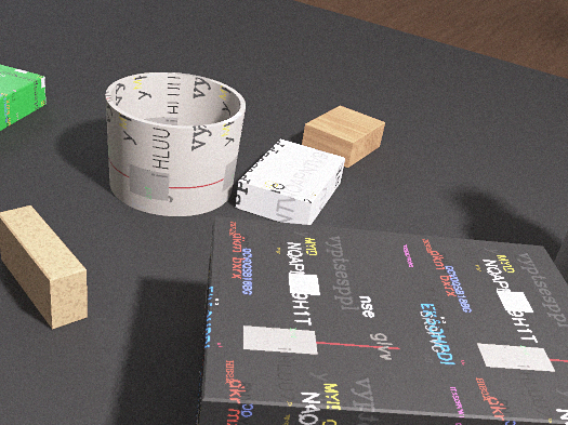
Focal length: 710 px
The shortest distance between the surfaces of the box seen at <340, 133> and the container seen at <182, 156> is 3.0 inches.
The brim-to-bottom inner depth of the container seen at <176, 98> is 2.3 inches.
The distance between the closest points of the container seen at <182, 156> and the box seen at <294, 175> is 0.3 inches.
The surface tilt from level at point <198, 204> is 87 deg.
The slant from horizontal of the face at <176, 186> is 87 deg.
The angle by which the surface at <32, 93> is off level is 90 deg.
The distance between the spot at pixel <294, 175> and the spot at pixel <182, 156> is 3.2 inches.
